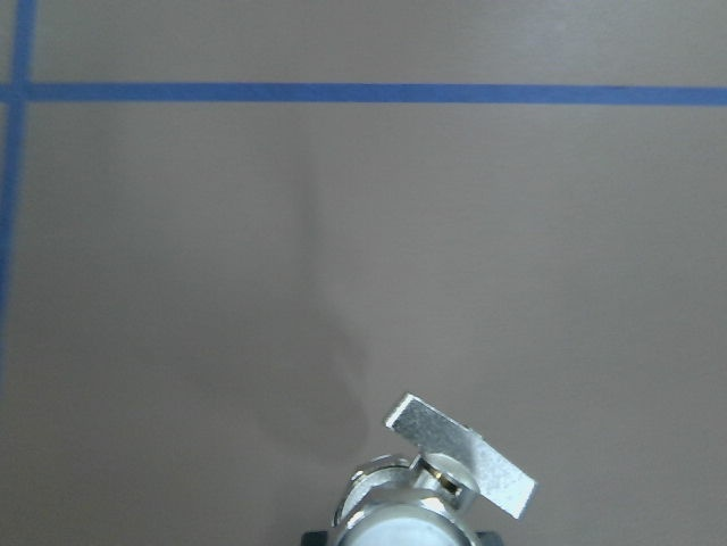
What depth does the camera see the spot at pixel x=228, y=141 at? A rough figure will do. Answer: 0.26 metres.
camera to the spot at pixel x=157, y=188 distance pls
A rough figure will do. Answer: 0.25 metres.
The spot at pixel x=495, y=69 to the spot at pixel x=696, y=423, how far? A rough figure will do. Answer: 0.20 metres.
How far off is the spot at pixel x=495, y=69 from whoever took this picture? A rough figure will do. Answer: 0.27 metres.
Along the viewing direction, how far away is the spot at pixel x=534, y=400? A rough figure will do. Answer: 0.25 metres.
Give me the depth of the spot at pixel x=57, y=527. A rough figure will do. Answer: 0.24 metres.
